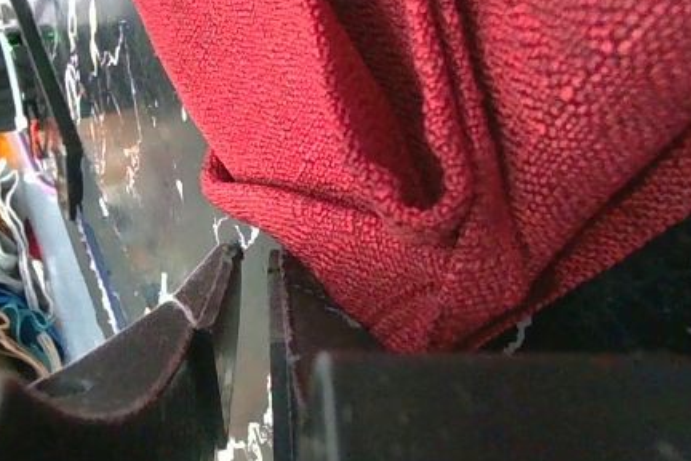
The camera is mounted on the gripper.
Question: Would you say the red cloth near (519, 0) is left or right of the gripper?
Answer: Right.

